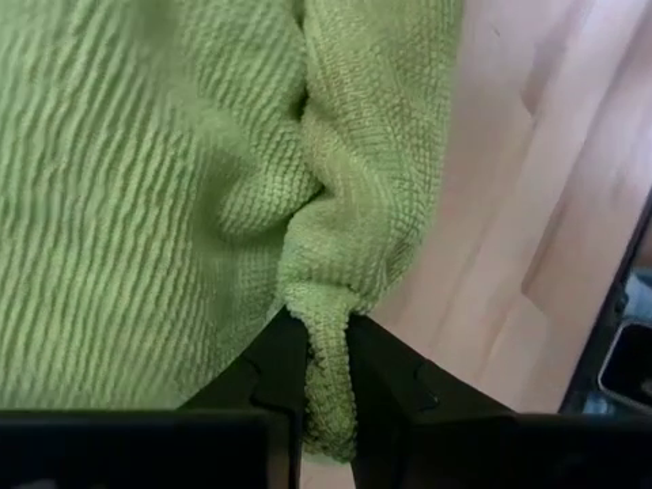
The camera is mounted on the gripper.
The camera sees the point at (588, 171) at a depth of 21.0cm.
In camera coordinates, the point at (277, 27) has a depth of 10.1cm.
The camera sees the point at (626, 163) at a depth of 23.6cm.
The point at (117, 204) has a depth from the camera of 8.6cm.
